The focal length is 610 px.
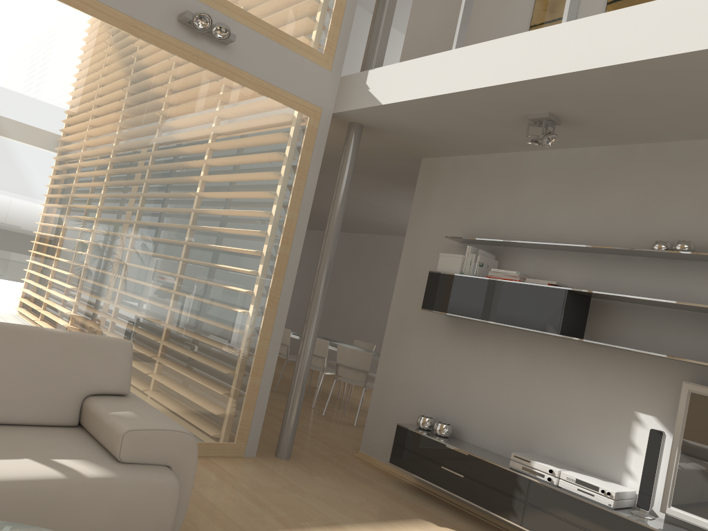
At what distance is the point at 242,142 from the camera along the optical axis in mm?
4321

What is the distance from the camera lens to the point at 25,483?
2.16m

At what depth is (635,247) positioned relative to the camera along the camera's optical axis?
3.90 m

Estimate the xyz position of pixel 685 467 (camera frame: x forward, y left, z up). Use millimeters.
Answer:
(3346, -1809, -1104)

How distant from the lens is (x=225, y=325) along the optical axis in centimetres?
436

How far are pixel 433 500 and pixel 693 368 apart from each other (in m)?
2.03

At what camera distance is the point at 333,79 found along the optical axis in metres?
4.77

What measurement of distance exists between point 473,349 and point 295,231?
163cm

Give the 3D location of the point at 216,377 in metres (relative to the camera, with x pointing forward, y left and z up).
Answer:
(4.35, 0.97, -0.80)

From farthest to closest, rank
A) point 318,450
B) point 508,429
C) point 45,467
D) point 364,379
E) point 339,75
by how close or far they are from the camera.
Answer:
point 364,379
point 318,450
point 339,75
point 508,429
point 45,467

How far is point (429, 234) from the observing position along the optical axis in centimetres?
527

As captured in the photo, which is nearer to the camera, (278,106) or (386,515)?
(386,515)

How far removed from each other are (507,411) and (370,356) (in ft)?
8.35

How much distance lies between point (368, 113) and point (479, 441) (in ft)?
8.39

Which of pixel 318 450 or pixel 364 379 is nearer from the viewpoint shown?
pixel 318 450

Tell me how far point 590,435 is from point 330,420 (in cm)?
338

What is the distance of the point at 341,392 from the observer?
29.8 feet

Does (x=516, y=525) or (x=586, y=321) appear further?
(x=586, y=321)

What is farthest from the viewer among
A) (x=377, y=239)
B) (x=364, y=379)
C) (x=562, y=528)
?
(x=377, y=239)

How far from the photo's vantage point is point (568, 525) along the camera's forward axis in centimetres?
355

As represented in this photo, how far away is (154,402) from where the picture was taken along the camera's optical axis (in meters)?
4.07

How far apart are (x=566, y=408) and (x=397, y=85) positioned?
2.46 m

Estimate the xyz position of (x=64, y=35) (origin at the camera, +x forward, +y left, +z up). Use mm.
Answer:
(3536, 1669, 1326)
